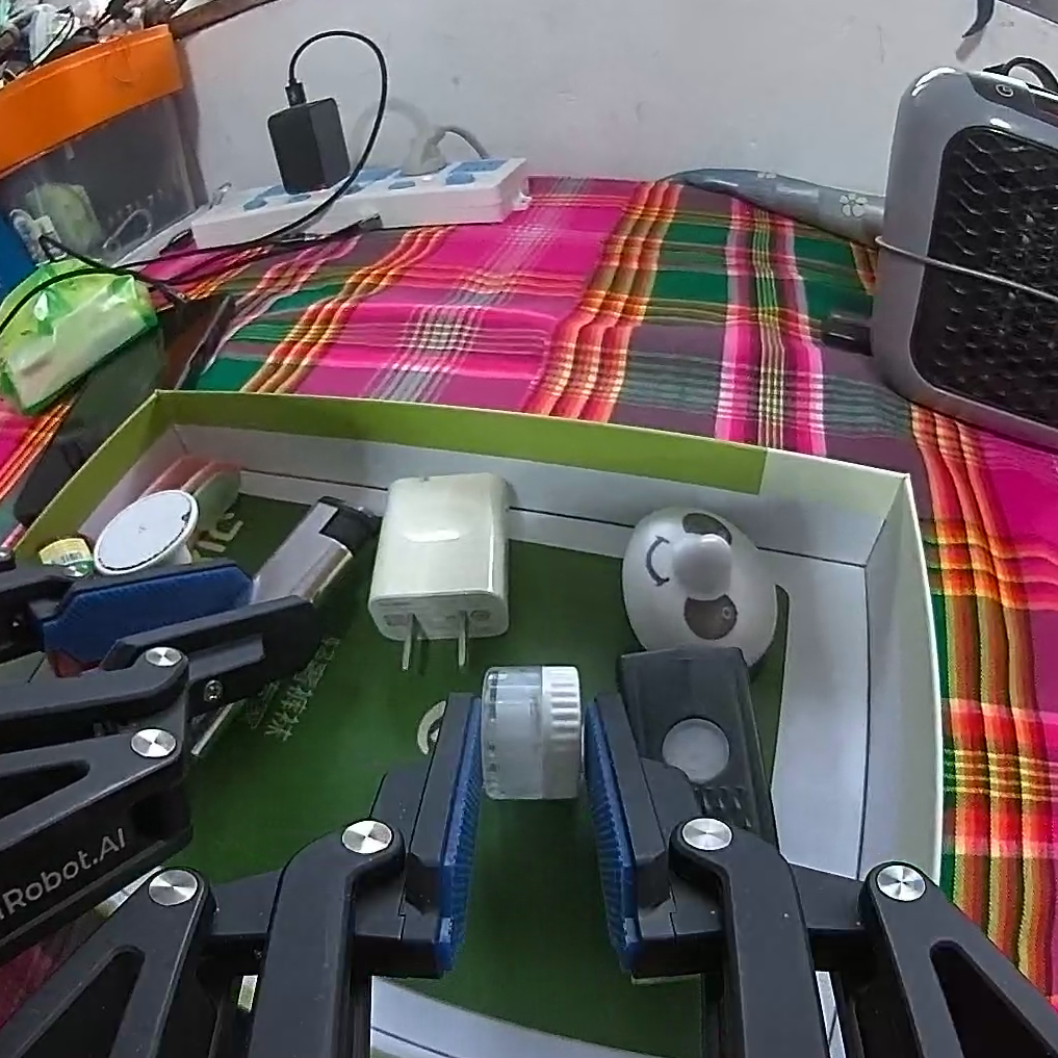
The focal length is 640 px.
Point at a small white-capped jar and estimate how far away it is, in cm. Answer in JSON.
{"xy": [533, 734], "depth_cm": 11.5}
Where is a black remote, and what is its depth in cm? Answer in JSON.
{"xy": [694, 740], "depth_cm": 11.3}
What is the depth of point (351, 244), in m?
0.36
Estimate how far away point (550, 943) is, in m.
0.11
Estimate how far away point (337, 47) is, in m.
0.40
